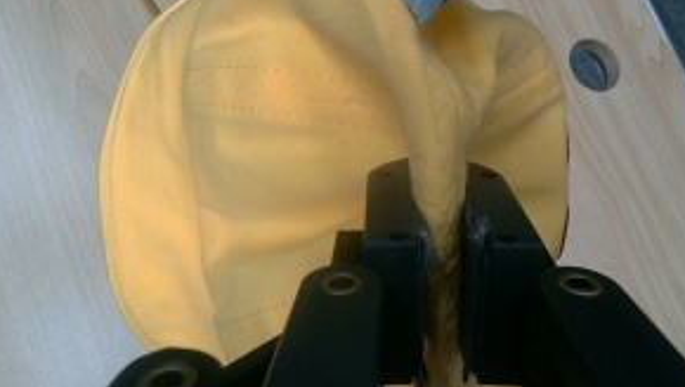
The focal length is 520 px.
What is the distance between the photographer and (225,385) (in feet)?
0.205

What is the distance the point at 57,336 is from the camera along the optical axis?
0.334 m

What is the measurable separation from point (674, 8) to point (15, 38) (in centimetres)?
140.6

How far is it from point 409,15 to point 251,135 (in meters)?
0.068

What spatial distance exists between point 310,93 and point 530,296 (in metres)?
0.082

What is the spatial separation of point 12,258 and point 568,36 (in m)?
0.453

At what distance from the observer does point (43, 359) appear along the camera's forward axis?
330 mm

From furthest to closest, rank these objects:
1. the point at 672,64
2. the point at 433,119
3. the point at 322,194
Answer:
the point at 672,64 > the point at 322,194 > the point at 433,119

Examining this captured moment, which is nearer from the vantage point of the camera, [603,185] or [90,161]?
[90,161]

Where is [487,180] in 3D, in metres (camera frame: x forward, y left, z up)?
(0.099, -0.029, 0.003)

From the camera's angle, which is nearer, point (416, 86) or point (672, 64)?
point (416, 86)

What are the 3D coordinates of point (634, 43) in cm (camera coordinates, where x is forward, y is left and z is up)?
(44.3, -26.5, 13.6)

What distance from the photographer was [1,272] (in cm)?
33.6

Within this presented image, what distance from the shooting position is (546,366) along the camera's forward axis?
7.1 cm

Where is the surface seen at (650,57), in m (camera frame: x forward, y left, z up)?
(0.443, -0.280, 0.124)

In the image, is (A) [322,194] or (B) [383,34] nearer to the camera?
(B) [383,34]

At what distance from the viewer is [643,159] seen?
42.1cm

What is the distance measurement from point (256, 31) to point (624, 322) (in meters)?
0.116

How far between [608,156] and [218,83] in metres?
0.372

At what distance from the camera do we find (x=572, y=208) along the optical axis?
40.2 centimetres

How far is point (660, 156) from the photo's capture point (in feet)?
1.390

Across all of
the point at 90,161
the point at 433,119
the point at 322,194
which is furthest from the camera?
the point at 90,161

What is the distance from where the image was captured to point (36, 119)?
0.357 meters
